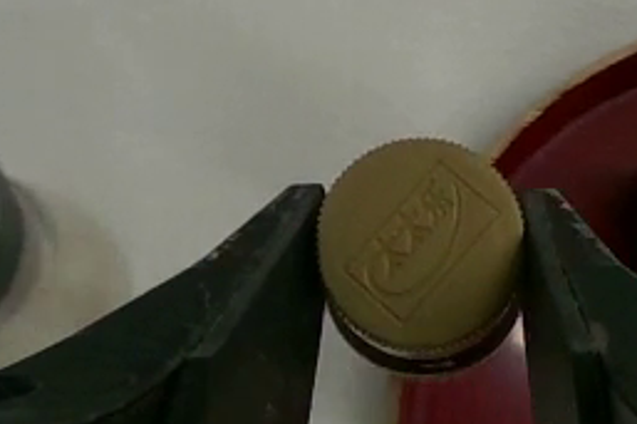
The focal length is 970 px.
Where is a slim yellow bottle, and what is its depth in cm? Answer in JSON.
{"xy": [415, 254], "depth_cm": 12.4}
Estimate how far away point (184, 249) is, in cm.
33.6
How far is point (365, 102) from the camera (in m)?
0.360
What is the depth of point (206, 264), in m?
0.110
